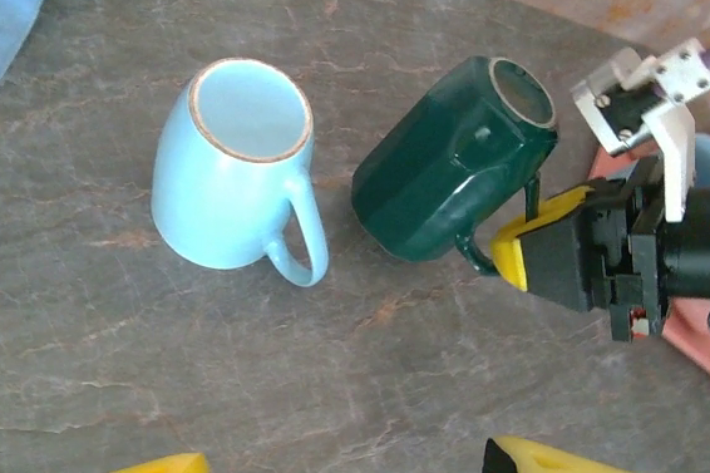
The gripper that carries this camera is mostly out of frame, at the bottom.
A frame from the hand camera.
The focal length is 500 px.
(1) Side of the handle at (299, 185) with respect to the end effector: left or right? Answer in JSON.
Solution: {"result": "left"}
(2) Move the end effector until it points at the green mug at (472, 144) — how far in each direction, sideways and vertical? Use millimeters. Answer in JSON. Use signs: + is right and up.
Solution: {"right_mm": 64, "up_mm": 25}
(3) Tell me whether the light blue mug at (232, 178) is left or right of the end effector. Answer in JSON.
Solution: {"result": "left"}
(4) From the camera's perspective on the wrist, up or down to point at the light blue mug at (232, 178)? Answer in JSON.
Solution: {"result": "up"}
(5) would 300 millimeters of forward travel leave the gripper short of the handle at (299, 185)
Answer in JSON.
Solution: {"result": false}
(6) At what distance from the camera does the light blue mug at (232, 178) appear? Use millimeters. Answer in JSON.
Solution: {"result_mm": 221}
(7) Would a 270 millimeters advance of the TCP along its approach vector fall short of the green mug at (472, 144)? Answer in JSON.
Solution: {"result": false}
